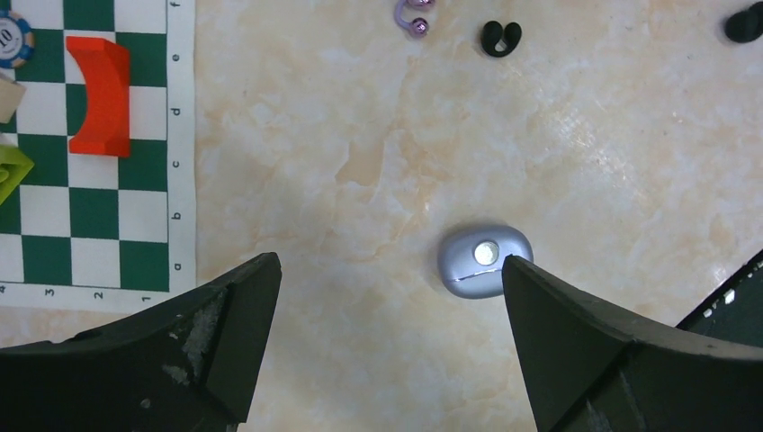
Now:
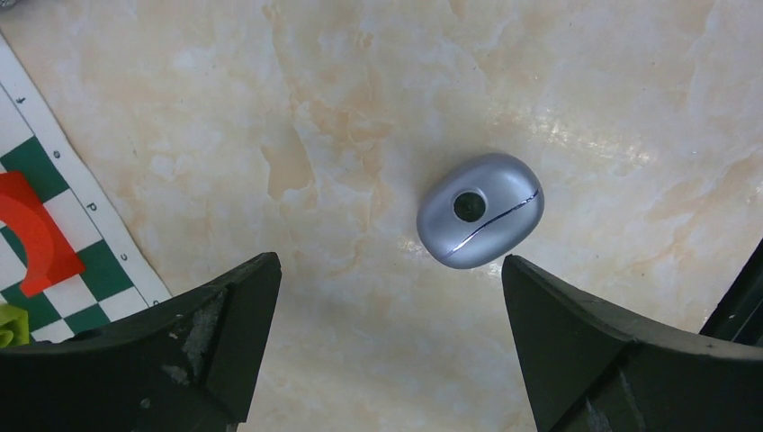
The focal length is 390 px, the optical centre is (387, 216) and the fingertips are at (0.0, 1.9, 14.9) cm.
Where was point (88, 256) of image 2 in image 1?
[141, 147]
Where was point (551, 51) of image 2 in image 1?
[570, 183]
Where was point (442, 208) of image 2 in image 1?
[464, 246]
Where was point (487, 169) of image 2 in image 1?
[506, 235]
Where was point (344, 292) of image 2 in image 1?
[350, 278]
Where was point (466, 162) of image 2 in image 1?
[489, 225]
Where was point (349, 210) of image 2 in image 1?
[389, 218]
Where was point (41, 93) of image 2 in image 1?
[197, 10]
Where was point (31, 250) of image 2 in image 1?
[92, 117]
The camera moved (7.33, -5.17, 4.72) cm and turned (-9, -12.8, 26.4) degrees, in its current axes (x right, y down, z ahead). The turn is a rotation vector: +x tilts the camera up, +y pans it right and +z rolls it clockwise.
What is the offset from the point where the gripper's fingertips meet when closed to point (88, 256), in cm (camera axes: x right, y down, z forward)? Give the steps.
In image 1: (141, 147)
Lens distortion: small
Without the rotation = (141, 147) rotated by (9, 12.8, -26.4) degrees = (227, 184)
Parallax in x = 227 - 88 = 139 px
Pixels from centre = 227 - 387 = -160 px
Depth = (focal length * move right - pixels from centre * move ahead) / parallax = (390 * 7.33 - (-160) * 4.72) / 139 = (2858.7 - (-755.2)) / 139 = 3613.9 / 139 = 26.0 cm
Right of the camera: about -20.2 cm
Down from the camera: about 2.7 cm
Offset = (right, down, depth) - fingertips = (-20.2, 2.7, 26.0) - (0.0, 1.9, 14.9) = (-20.2, 0.8, 11.1) cm
Would closing now pinch that exact spot? no
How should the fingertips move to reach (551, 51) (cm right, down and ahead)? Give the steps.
In image 1: (570, 183)
Lens distortion: small
Without the rotation = (570, 183) rotated by (9, 12.8, -26.4) degrees = (642, -4)
Parallax in x = 642 - 551 = 91 px
Pixels from centre = 642 - 387 = 255 px
Depth = (focal length * move right - pixels from centre * move ahead) / parallax = (390 * 7.33 - 255 * 4.72) / 91 = (2858.7 - 1203.6) / 91 = 1655.1 / 91 = 18.2 cm
Right of the camera = (x - centre x) * depth / focal length = (551 - 387) * 18.2 / 390 = 7.7 cm
Down from the camera = (y - centre y) * depth / focal length = (51 - 216) * 18.2 / 390 = -7.7 cm
Offset = (right, down, depth) - fingertips = (7.7, -7.7, 18.2) - (0.0, 1.9, 14.9) = (7.7, -9.6, 3.3) cm
Would closing now pinch that exact spot? no
